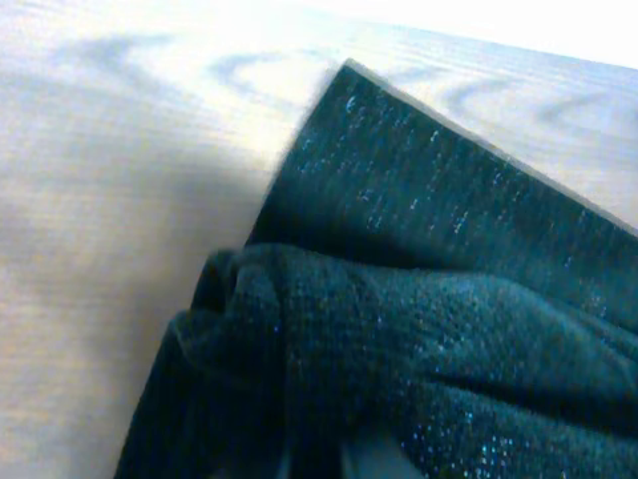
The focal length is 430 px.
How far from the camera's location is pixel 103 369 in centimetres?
21.5

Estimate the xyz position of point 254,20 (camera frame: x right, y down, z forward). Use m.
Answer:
(-0.055, -0.185, 0.362)

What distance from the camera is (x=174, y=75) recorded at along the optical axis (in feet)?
1.02

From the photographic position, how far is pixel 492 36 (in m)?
0.45

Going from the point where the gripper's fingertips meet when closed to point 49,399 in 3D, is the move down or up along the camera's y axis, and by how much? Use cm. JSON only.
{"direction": "down", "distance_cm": 4.3}

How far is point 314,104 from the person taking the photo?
33.7cm

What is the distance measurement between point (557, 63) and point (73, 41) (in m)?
0.47

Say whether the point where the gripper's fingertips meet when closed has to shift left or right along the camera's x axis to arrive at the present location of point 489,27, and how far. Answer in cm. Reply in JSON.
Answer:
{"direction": "right", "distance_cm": 17.7}

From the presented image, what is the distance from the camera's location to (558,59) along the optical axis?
0.48 meters

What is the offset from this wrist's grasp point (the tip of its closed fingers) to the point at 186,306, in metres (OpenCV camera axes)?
(-0.071, 0.004, 0.146)

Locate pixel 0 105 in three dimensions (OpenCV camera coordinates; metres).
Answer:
(-0.198, -0.083, 0.259)

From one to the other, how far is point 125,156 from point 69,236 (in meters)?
0.06

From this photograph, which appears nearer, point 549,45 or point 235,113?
point 235,113

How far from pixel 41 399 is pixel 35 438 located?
17 mm

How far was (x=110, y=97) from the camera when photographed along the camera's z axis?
28.6 centimetres

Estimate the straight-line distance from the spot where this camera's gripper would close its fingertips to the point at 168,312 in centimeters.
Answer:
16.3

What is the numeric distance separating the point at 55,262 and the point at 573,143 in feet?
1.47

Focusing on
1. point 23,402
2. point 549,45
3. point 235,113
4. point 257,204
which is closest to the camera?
point 23,402

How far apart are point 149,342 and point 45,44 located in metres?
0.22

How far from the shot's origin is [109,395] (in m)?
0.21

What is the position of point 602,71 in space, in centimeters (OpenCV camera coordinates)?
(32.4, -19.2, 49.9)

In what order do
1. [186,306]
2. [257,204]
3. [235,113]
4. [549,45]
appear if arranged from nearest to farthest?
[186,306] → [257,204] → [235,113] → [549,45]

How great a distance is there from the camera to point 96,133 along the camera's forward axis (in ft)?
0.89

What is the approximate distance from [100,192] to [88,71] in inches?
3.85

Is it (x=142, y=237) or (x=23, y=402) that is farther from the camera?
(x=142, y=237)

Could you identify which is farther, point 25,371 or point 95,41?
point 95,41

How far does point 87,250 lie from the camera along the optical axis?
0.780ft
